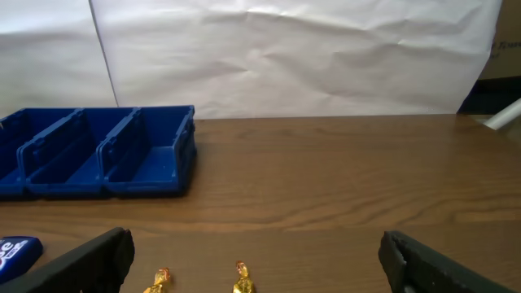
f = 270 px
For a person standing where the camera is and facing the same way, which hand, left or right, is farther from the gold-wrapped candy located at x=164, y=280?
right

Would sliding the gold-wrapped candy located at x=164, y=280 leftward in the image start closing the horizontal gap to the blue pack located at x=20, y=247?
yes

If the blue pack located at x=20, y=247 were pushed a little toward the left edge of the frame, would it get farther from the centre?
yes

